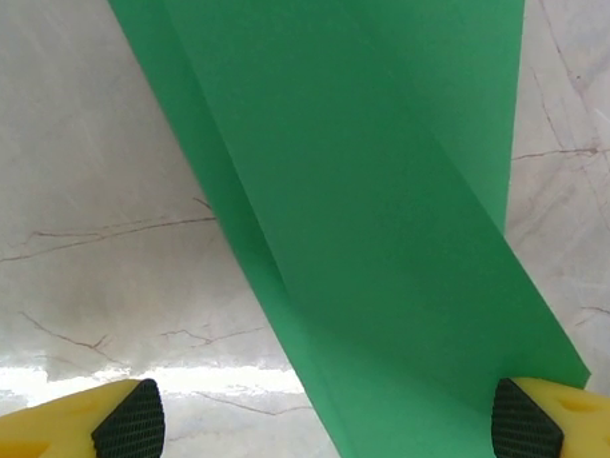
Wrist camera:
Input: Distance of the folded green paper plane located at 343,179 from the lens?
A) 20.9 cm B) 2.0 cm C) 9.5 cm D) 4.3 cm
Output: C
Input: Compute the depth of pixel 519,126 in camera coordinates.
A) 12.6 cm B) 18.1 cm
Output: A
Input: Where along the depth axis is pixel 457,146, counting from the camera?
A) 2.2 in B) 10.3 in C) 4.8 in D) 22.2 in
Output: C
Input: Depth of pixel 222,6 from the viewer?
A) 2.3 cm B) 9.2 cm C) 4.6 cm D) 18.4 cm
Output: B
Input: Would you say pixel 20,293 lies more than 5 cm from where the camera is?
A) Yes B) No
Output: A
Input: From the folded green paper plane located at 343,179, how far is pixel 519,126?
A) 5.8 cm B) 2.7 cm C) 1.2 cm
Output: A
